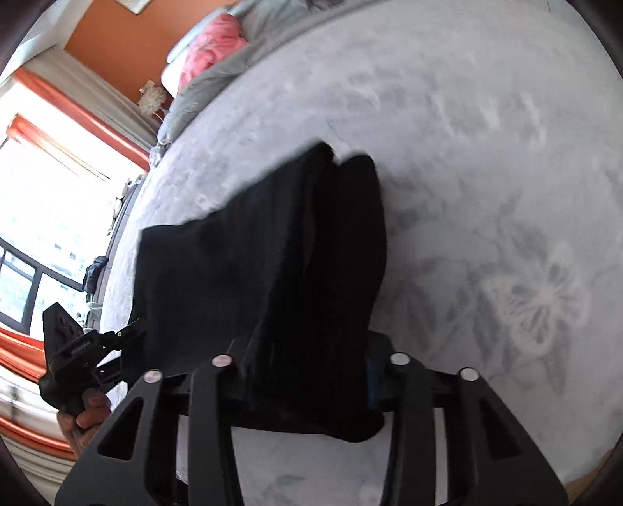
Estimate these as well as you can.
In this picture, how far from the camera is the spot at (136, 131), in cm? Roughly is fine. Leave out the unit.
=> 156
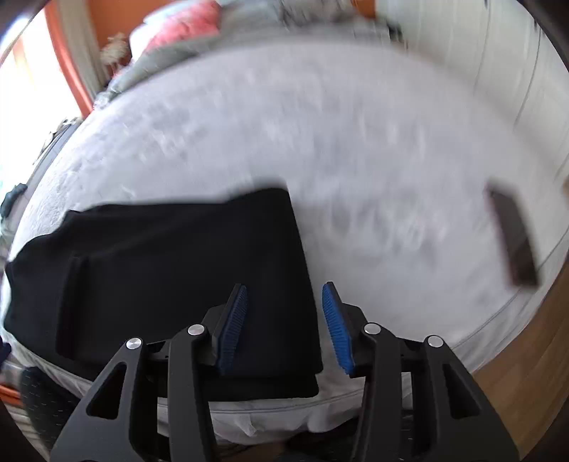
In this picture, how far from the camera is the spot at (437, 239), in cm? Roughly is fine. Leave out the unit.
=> 19
